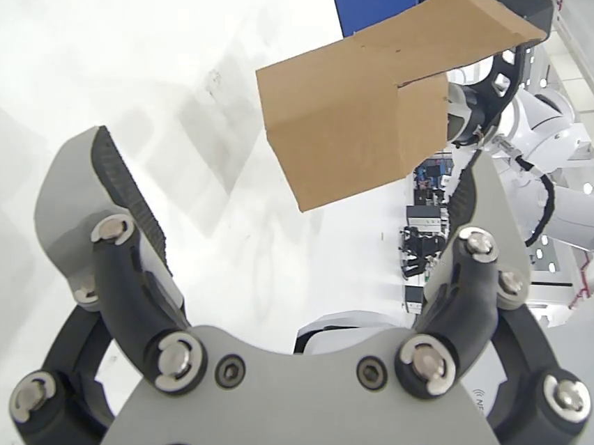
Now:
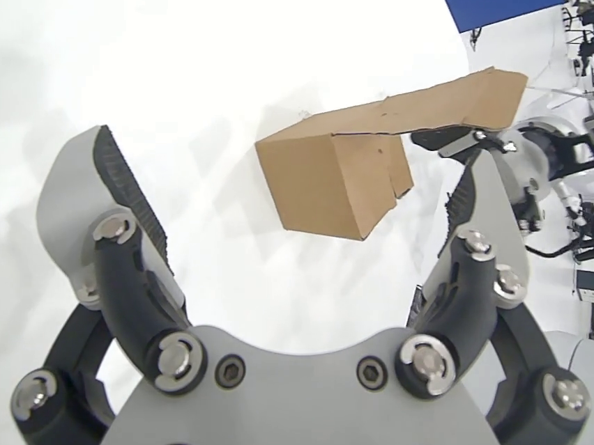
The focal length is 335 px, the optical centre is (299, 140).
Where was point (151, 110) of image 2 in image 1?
out of view
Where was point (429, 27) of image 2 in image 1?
[325, 33]
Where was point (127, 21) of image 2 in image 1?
out of view
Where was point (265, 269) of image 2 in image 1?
hidden
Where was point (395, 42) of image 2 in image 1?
[299, 35]
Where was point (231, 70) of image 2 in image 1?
out of view
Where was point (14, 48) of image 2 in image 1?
out of view
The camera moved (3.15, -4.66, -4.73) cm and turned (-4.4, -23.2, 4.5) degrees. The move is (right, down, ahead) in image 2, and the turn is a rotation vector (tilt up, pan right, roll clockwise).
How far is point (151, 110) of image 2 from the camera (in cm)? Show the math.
Match in image 1: out of view, so can't triangulate
Estimated depth ≈ 21.5 cm
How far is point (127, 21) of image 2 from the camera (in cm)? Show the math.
Match in image 1: out of view, so can't triangulate
Estimated depth ≈ 20.8 cm
